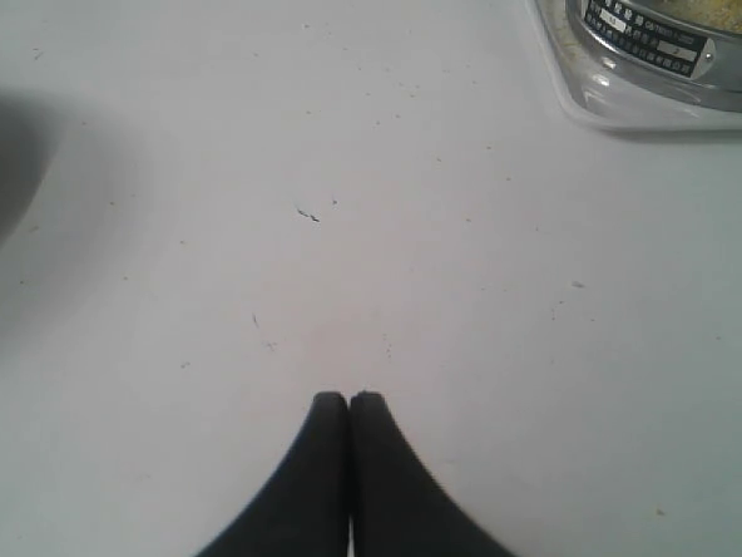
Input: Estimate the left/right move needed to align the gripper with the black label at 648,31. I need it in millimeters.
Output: Roughly 172 mm right.
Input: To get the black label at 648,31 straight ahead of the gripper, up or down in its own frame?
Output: You'd move up.
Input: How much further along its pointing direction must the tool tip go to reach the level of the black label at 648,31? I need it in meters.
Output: About 0.274 m, forward only.
